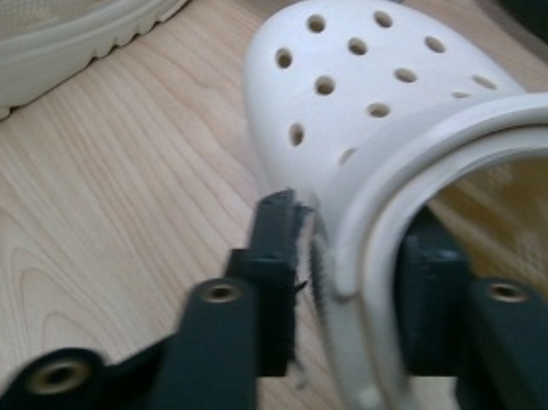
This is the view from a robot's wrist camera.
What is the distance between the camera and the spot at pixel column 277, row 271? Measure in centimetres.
7.4 cm
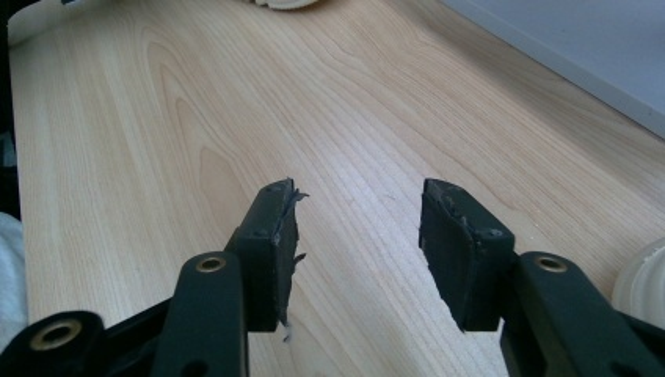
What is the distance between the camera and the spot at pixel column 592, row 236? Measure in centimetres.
16.7 cm
